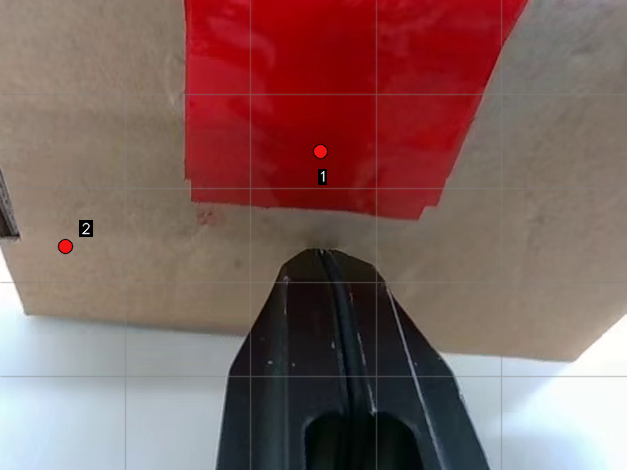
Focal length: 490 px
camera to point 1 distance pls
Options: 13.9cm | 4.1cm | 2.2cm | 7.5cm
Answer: 7.5cm
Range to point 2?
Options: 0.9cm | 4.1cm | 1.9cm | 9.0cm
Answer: 9.0cm
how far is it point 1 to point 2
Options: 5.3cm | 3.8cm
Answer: 5.3cm
